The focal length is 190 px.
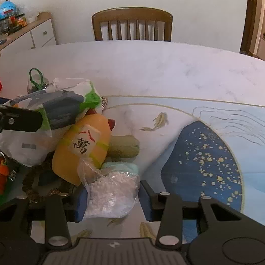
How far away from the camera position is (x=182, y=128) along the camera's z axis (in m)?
0.256

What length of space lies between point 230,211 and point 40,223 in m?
0.175

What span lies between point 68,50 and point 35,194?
43.5cm

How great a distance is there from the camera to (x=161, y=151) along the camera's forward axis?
22.9cm

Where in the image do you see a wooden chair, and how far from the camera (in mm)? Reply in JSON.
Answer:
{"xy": [132, 25], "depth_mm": 973}

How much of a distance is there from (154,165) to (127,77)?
20.6 cm

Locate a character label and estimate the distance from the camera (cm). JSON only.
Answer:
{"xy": [80, 146], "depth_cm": 16.0}

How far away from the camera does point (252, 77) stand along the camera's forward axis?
0.379 m

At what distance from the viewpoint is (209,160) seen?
0.219 m

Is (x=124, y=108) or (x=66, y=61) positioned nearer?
(x=124, y=108)

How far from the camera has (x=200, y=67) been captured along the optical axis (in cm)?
39.1

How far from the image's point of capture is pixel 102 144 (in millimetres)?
171

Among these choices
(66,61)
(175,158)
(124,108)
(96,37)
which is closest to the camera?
(175,158)

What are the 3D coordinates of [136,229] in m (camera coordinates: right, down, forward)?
(0.005, 0.091, 0.163)

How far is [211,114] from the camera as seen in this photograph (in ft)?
0.917

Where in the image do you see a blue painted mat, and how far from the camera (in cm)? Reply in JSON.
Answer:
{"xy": [229, 154], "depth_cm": 22.4}

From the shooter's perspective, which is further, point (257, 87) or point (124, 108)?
point (257, 87)

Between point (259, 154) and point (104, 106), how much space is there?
0.243 metres

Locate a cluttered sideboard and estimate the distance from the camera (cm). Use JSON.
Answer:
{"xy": [20, 32], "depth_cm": 72.4}

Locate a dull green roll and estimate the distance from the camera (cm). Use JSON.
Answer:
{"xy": [123, 146], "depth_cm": 21.2}

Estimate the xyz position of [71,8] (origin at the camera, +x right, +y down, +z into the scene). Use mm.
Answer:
(-356, -780, 950)

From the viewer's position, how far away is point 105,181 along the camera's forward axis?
12.2 centimetres
